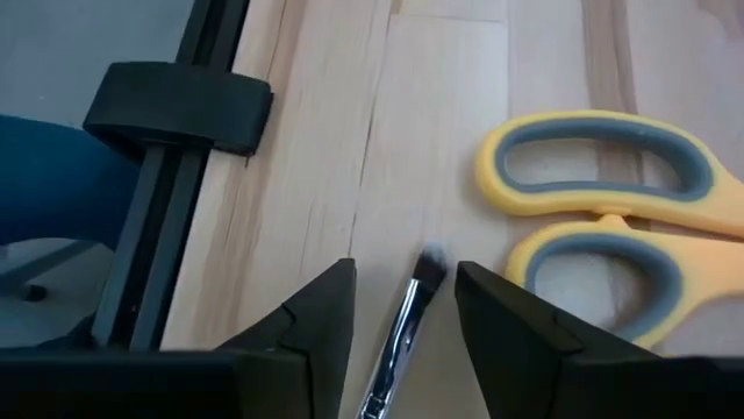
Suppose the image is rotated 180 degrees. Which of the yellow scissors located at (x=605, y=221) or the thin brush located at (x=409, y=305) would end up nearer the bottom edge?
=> the yellow scissors
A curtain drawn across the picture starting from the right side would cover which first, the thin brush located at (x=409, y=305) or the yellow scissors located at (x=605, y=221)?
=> the yellow scissors
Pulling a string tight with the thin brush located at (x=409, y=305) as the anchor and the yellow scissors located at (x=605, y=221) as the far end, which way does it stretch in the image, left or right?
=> right
